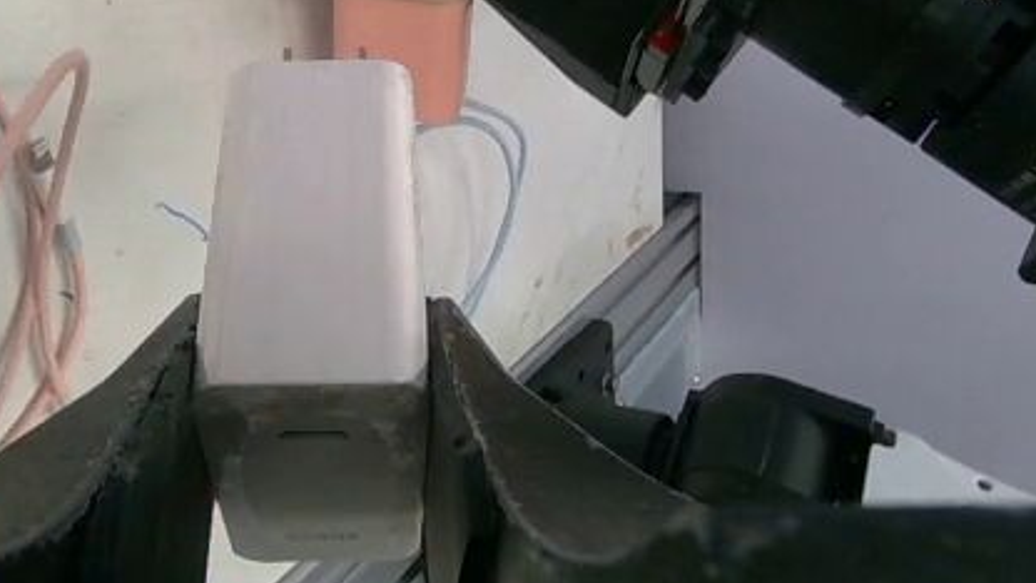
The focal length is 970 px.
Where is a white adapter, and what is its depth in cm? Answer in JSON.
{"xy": [310, 412], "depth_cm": 11.5}
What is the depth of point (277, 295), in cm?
12.1
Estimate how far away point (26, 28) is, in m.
0.234
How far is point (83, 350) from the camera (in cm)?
25.3
